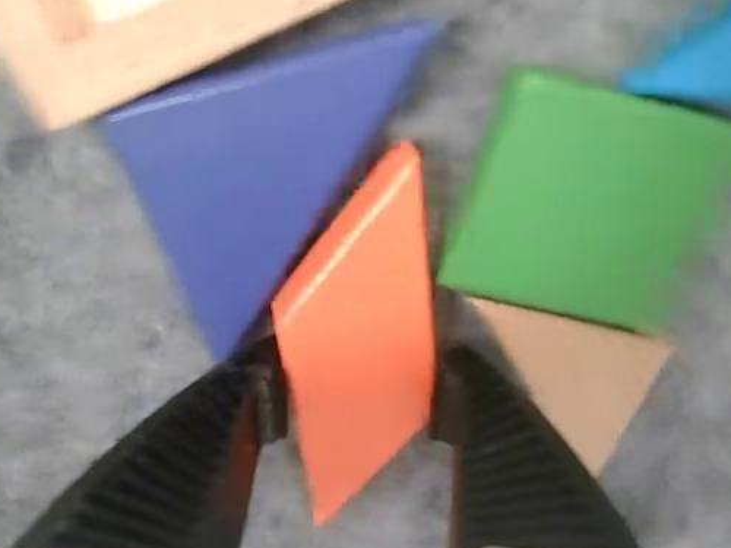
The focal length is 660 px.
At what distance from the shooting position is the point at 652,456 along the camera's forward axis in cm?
13.9

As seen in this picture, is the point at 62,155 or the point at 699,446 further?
the point at 699,446

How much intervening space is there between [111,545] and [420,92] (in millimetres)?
73

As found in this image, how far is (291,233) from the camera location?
10.1 centimetres

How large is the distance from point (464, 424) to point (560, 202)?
0.120 ft

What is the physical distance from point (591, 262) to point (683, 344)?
3.3 centimetres

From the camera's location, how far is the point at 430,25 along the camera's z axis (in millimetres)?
87

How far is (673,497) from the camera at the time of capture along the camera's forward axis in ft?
0.476

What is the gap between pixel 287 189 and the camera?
96 mm

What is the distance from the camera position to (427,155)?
10.4 centimetres

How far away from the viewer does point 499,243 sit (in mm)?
104

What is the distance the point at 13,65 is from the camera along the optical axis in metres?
0.085

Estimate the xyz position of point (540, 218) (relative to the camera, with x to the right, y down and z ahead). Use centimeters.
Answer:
(2.6, -0.8, 10.2)

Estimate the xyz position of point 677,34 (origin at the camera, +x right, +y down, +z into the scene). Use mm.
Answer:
(44, -34, 96)

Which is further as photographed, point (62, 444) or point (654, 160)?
point (62, 444)

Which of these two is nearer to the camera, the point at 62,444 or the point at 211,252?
the point at 211,252

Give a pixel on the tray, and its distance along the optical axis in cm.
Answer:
(230, 13), 8.3 cm

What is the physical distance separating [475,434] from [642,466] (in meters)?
0.058
